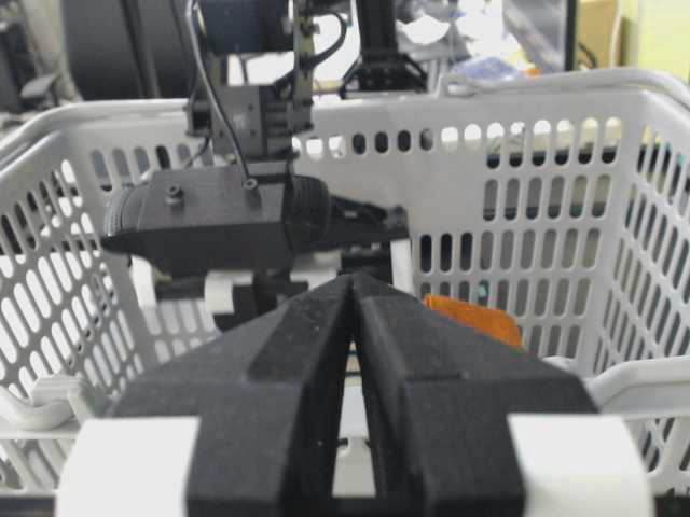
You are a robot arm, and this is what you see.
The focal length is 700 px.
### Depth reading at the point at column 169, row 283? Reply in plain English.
I'd estimate 35.5 cm.

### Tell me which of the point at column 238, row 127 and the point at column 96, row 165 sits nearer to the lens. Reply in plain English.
The point at column 238, row 127 is nearer the lens.

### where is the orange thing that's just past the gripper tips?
in the basket

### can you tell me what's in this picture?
a black gripper with white patches reaches into a light grey plastic basket with slotted sides, where there's an orange item and some black robot hardware, with a cluttered room behind.

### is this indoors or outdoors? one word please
indoors

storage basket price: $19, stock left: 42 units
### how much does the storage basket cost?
$19

